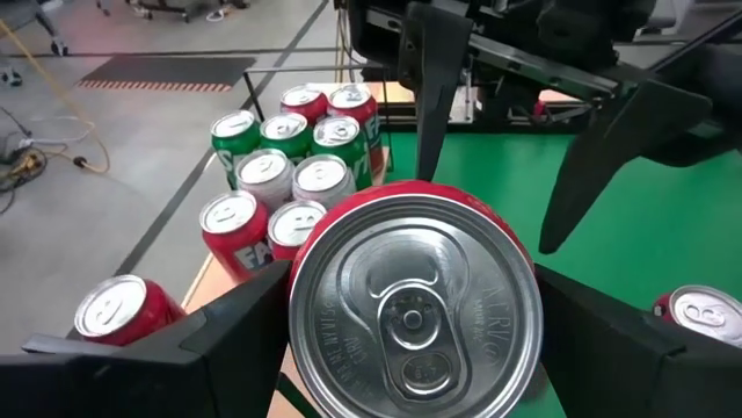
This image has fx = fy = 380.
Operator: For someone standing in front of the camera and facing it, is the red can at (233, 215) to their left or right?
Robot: right
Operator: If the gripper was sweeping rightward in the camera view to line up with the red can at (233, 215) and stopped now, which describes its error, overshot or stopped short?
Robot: overshot
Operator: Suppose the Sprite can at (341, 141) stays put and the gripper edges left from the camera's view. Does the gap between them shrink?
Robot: yes
